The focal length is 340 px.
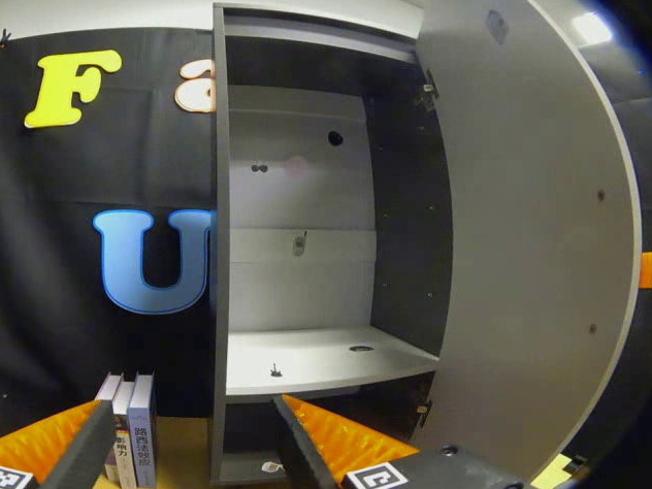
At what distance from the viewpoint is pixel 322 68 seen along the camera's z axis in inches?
23.19

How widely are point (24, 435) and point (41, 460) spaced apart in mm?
18

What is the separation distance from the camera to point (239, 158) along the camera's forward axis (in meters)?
0.669

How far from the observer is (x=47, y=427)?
74 mm

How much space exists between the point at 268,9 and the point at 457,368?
0.700 meters

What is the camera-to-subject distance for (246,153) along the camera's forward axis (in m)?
0.674

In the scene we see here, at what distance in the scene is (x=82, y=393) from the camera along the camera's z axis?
0.663 metres

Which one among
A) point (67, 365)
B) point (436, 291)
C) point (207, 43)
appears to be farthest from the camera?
point (207, 43)

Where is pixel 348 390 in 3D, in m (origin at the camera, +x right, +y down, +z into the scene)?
(0.084, 0.396, 0.748)

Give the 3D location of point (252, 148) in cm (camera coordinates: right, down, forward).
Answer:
(-14.9, -23.9, 68.0)

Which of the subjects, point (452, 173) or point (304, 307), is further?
point (304, 307)

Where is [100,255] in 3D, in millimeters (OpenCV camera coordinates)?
(-566, 33, 694)

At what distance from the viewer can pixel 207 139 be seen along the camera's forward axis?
830 mm

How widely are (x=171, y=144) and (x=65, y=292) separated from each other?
1.804 feet

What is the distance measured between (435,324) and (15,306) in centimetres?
101.1

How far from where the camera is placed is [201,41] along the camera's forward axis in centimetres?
85.8

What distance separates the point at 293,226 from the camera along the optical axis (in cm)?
71.1

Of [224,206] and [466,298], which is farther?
[466,298]

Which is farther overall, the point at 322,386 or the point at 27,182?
the point at 27,182

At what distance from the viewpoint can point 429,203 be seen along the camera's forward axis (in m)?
0.579

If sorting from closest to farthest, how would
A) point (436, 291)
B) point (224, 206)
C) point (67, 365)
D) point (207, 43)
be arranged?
point (224, 206), point (436, 291), point (67, 365), point (207, 43)

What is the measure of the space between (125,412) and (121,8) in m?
1.387

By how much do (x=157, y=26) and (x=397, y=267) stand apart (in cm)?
112.7
